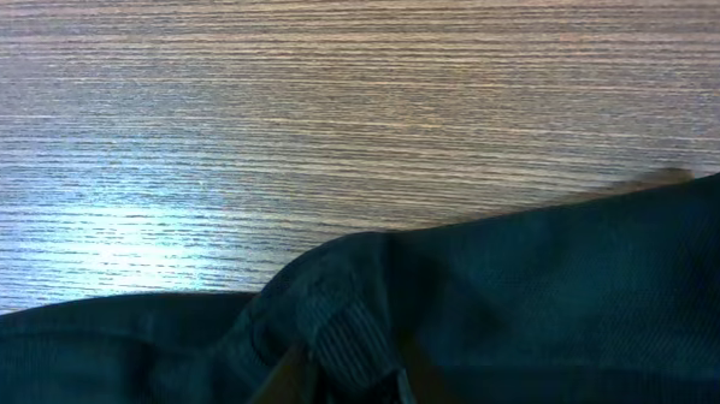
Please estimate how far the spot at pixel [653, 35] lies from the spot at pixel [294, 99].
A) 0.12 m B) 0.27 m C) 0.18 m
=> A
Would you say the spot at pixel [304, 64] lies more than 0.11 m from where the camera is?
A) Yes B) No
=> A
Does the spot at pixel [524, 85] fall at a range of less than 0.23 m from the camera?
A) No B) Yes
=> B
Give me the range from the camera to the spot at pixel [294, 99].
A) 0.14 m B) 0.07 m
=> A
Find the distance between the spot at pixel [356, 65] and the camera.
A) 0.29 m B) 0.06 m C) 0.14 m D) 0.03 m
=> C
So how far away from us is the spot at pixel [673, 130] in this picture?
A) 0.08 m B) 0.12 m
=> B
